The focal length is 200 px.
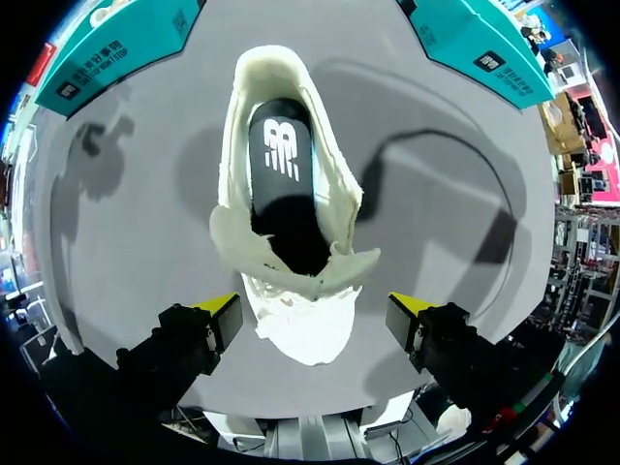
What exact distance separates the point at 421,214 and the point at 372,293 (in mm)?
117

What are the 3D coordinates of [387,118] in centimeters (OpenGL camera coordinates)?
(9.1, 13.1, -22.3)

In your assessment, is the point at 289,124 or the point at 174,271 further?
the point at 174,271

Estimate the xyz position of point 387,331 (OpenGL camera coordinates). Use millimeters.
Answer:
(101, -150, -242)

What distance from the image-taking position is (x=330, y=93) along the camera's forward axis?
0.698ft

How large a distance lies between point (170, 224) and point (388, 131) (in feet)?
0.944

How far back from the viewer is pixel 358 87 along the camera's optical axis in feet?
0.710

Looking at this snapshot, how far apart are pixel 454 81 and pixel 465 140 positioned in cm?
12.1

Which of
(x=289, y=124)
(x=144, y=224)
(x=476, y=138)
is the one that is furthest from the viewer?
(x=476, y=138)

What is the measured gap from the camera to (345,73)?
21.3 centimetres

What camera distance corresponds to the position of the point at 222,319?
0.266 ft

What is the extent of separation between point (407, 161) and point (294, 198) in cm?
15.2

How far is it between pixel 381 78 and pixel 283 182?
0.669ft

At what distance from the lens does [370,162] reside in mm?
224

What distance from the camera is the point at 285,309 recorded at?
155 millimetres

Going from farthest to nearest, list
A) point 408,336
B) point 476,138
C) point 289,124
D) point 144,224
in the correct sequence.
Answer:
point 476,138 > point 144,224 > point 289,124 > point 408,336

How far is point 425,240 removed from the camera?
240mm

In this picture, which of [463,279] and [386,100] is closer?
[386,100]

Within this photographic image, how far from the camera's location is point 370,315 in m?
0.236

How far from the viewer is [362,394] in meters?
0.247

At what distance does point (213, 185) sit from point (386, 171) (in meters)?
0.197

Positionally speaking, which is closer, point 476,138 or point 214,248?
point 214,248

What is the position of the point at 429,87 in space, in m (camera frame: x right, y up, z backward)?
(0.177, 0.209, -0.228)
